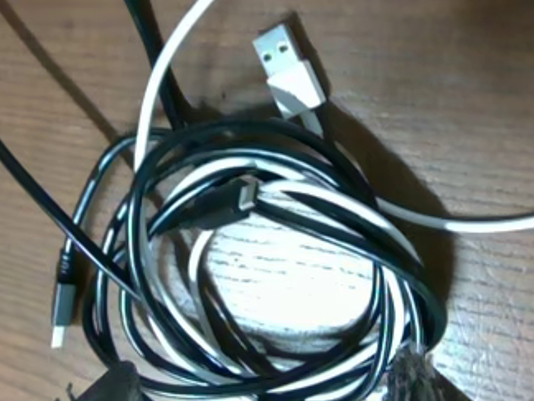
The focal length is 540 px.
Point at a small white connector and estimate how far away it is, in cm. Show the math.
Location: (299, 96)
Endpoints: (270, 30), (315, 131)
Size in pixels = sqrt((315 - 270)^2 + (131 - 30)^2) = 111 px
Actual size ≈ 3.2 cm
Depth = focal length * actual size / size in pixels = 540 * 3.2 / 111 = 15.6 cm
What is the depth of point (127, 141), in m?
0.185
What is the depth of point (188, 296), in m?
0.197
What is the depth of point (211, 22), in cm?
16.6
